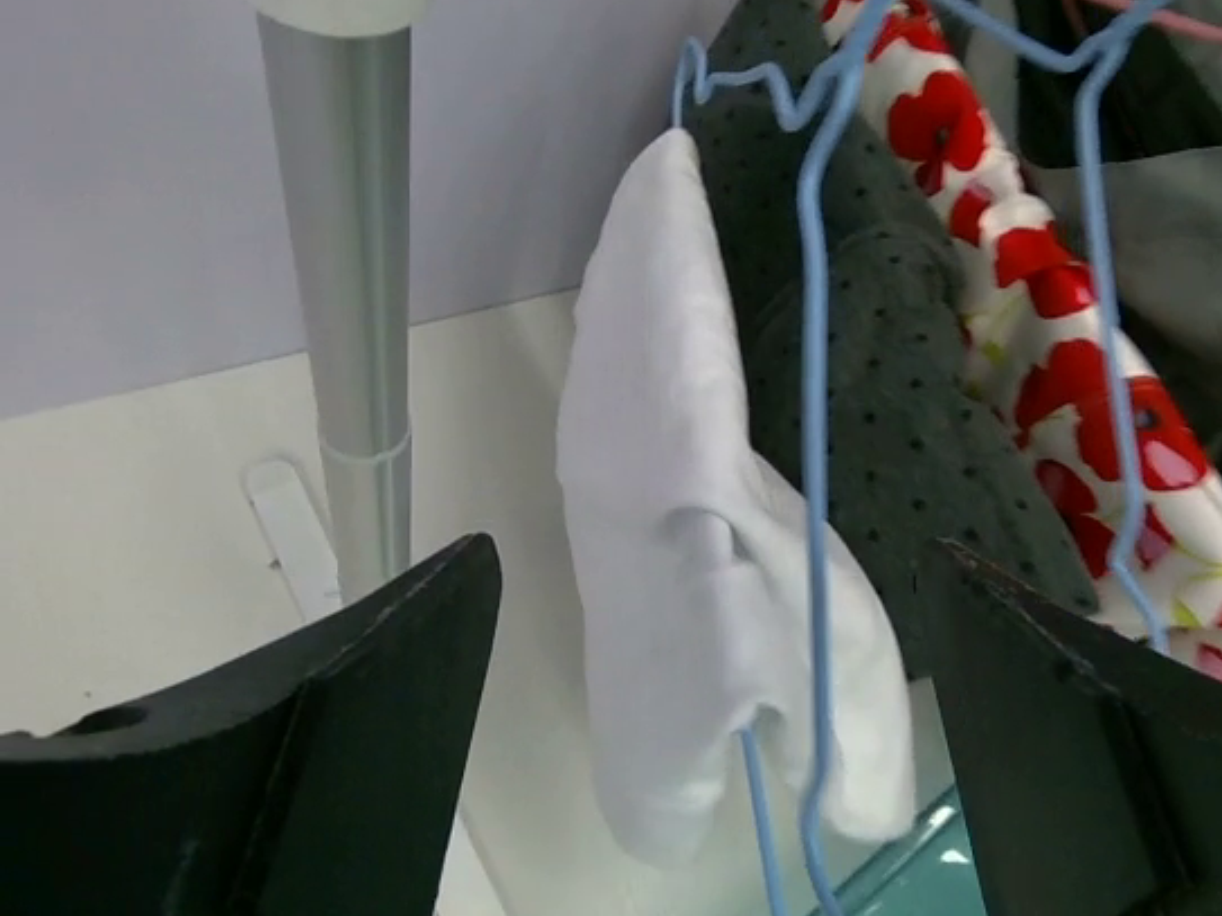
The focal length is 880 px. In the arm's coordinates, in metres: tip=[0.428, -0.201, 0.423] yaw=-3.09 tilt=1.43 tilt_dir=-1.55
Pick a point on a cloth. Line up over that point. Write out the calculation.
Cloth: pixel (687, 532)
Where the gripper would land: (533, 852)
Gap right in the picture: about 0.020 m
Gap up in the picture: about 0.065 m
Picture right, in the arm's axes = (cos(yaw), sin(yaw)) = (cos(-3.09), sin(-3.09)) = (-0.999, -0.052)
Picture up, in the arm's axes = (-sin(yaw), cos(yaw)) = (0.052, -0.999)
Move = gap right * picture right + gap up * picture up = 0.020 * (-0.999, -0.052) + 0.065 * (0.052, -0.999) = (-0.017, -0.066) m
Goal = tip + move = (0.428, -0.201) + (-0.017, -0.066) = (0.411, -0.267) m
Length of the move = sqrt((-0.017)^2 + (-0.066)^2) = 0.068 m
Lined up already (within 0.02 m)? 0.068 >= 0.02, so no
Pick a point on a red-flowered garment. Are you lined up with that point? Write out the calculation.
Red-flowered garment: pixel (1211, 584)
Where the gripper would land: (533, 852)
Gap right in the picture: about 0.228 m
Gap up in the picture: about 0.071 m
Picture right, in the arm's axes = (cos(yaw), sin(yaw)) = (cos(-3.09), sin(-3.09)) = (-0.999, -0.052)
Picture up, in the arm's axes = (-sin(yaw), cos(yaw)) = (0.052, -0.999)
Move = gap right * picture right + gap up * picture up = 0.228 * (-0.999, -0.052) + 0.071 * (0.052, -0.999) = (-0.224, -0.083) m
Goal = tip + move = (0.428, -0.201) + (-0.224, -0.083) = (0.204, -0.284) m
Length of the move = sqrt((-0.224)^2 + (-0.083)^2) = 0.239 m
Lined up (within 0.02 m)? 0.239 >= 0.02, so no
